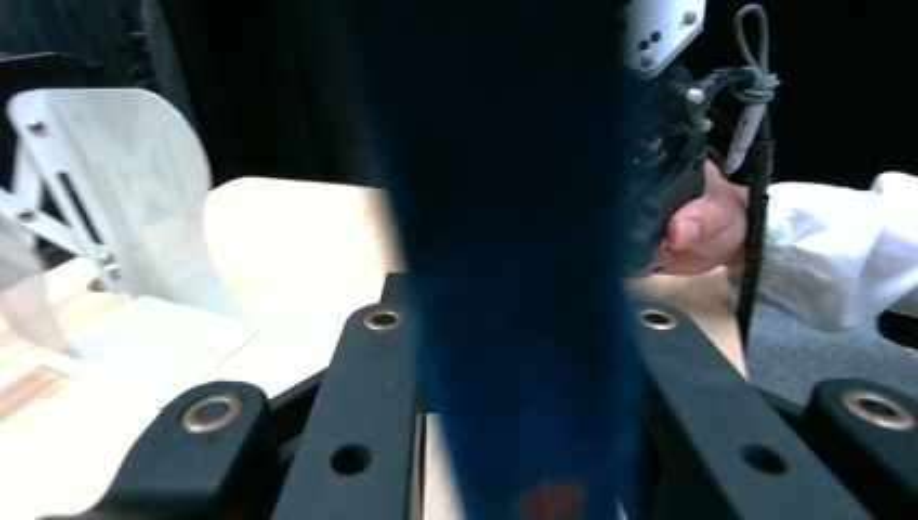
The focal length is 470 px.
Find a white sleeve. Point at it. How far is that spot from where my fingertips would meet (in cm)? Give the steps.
Where the fingertips would meet: pixel (480, 239), depth ≈ 10.8 cm
White sleeve: pixel (834, 261), depth ≈ 29.2 cm
Forward = object depth - fingertip depth = 29.2 - 10.8 = 18.4 cm
Right of the fingertips ≈ 23.1 cm
Down from the fingertips ≈ 0.5 cm
Distance = sqrt(forward^2 + right^2 + down^2) = sqrt(18.4^2 + 23.1^2 + 0.5^2) = 29.5 cm
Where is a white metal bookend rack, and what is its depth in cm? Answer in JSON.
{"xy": [117, 206], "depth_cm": 35.1}
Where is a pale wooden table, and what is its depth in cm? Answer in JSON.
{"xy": [293, 250], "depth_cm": 46.1}
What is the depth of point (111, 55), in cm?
196.9
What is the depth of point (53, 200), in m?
0.340
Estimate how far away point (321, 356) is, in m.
0.323
